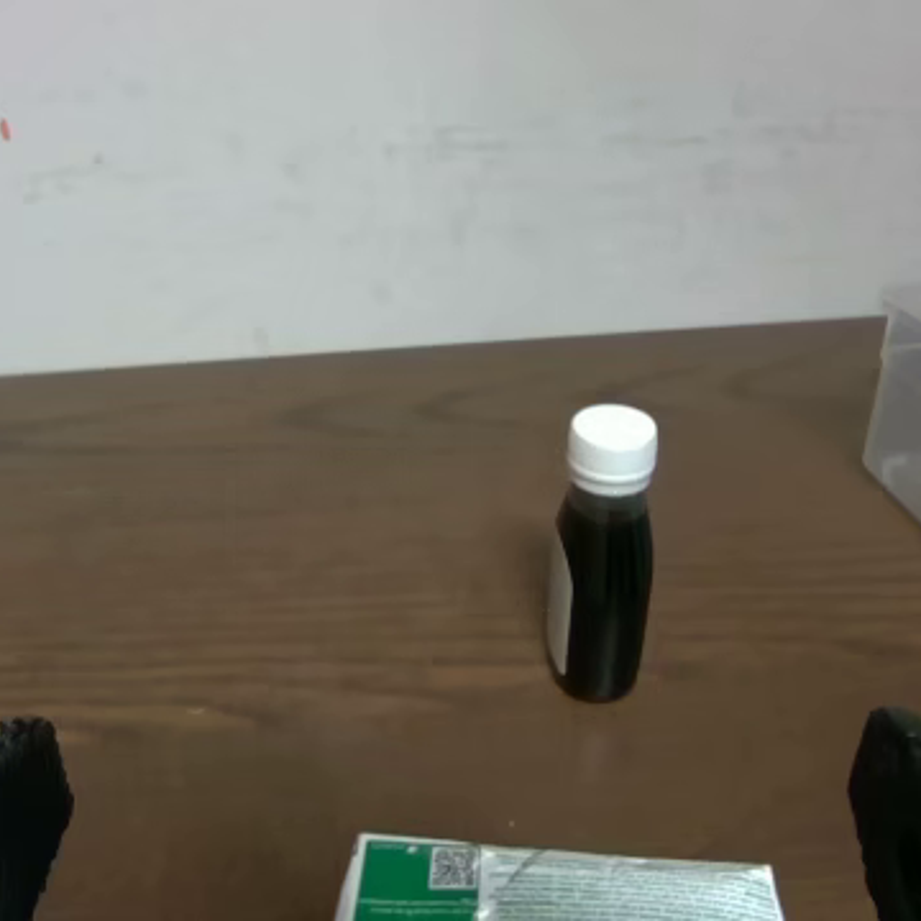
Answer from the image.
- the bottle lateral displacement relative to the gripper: Right 0.058 meters.
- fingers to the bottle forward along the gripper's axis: 0.177 meters.
